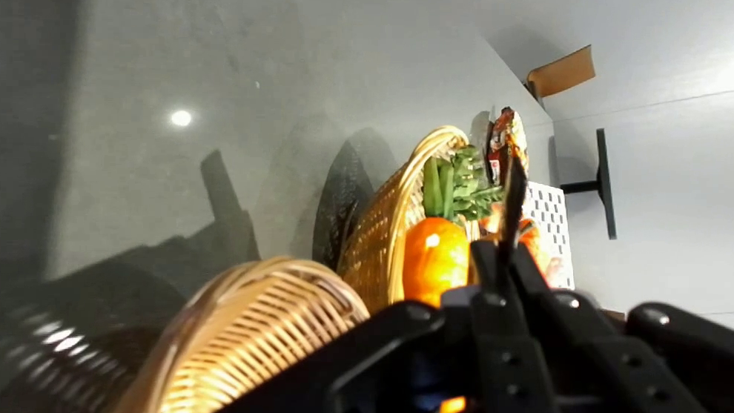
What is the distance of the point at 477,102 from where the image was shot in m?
0.757

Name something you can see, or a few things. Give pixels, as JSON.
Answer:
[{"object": "thin dark utensil", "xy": [514, 201]}]

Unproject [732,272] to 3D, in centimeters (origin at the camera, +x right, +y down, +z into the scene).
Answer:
(192.0, 34.7, 272.9)

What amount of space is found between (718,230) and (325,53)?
10.139 feet

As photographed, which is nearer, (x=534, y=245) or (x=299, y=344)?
(x=299, y=344)

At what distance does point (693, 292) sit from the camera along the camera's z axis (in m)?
2.812

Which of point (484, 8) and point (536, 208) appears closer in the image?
point (536, 208)

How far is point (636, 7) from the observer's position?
2920mm

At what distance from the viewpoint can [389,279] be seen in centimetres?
26.2

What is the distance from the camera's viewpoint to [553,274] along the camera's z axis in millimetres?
706

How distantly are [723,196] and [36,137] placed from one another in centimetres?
328.4

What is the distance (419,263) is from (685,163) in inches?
123.34

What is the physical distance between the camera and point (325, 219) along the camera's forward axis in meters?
0.336

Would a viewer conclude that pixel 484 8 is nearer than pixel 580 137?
No

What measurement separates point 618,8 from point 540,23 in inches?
17.18

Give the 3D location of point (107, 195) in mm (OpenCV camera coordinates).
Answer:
(-92, -4, 201)

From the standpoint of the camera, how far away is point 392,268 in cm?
26.3

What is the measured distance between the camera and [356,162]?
1.264 feet
